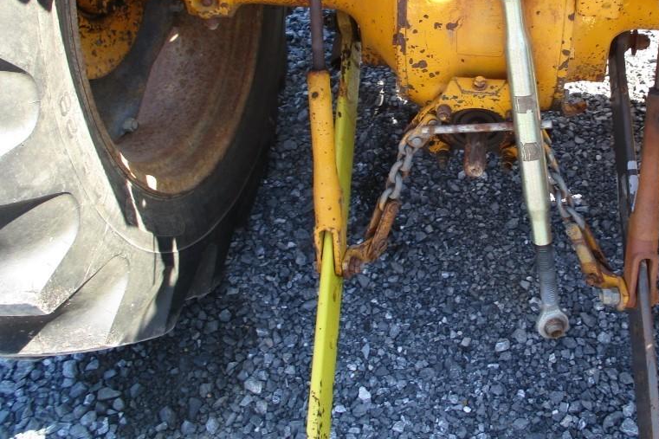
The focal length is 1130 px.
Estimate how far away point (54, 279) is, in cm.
134.8
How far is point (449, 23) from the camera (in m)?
1.465
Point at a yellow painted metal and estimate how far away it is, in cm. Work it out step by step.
Pixel: (326, 168)
Edges: (317, 70), (338, 274)
Size in pixels = sqrt((338 - 317)^2 + (274 - 70)^2) = 205 px
Physical size: about 28.4 cm
Distance from the camera = focal length * physical size / size in pixels = 1130 * 28.4 / 205 = 156.5 cm
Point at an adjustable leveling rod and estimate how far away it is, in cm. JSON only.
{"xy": [526, 105], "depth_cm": 144.0}
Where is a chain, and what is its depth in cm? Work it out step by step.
Pixel: (386, 202)
Edges: (349, 276), (423, 121)
Size in pixels = sqrt((423 - 349)^2 + (276 - 121)^2) = 172 px
Physical size: about 23.9 cm
Distance from the camera = focal length * physical size / size in pixels = 1130 * 23.9 / 172 = 157.0 cm
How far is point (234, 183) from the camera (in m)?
1.788
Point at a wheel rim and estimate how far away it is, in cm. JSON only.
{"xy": [162, 81], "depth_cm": 179.8}
